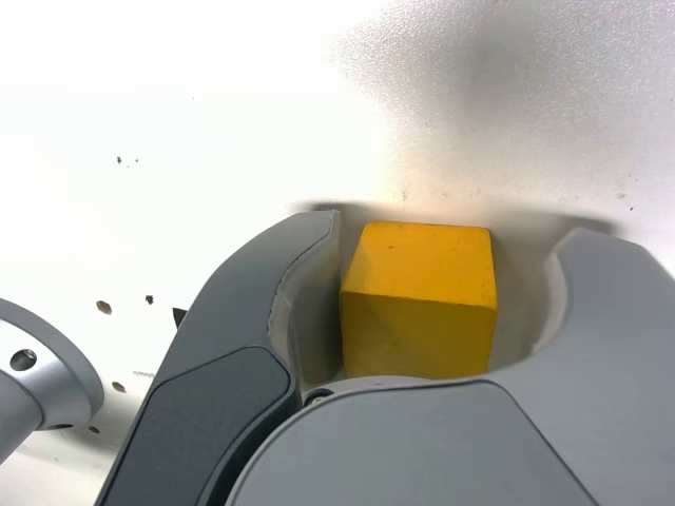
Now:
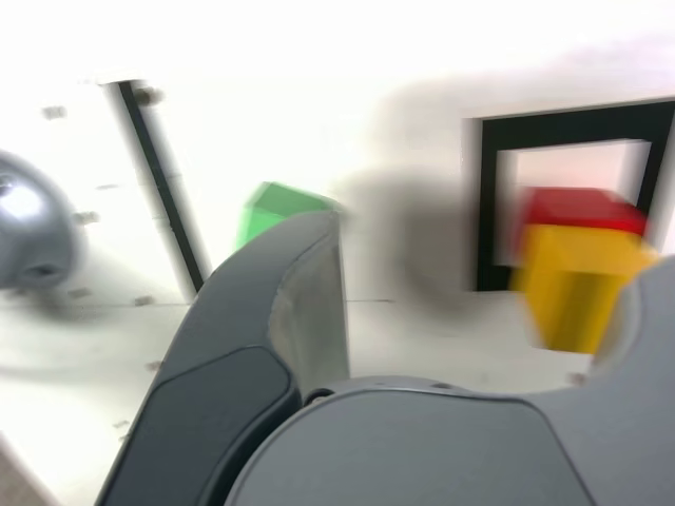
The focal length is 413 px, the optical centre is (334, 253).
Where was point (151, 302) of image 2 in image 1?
hidden
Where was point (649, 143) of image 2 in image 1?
out of view
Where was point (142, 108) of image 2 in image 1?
hidden
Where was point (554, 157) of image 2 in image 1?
out of view
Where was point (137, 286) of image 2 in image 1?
hidden
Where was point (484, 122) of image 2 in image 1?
hidden
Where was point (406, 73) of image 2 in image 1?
hidden
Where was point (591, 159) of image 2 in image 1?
out of view
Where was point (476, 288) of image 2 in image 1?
out of view
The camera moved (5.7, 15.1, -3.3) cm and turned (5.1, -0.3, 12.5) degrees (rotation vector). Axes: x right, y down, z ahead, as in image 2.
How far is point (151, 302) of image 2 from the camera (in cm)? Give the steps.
In image 1: hidden, so can't triangulate
Depth ≈ 30.0 cm
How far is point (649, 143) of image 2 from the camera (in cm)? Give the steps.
In image 1: out of view, so can't triangulate
Depth ≈ 20.1 cm
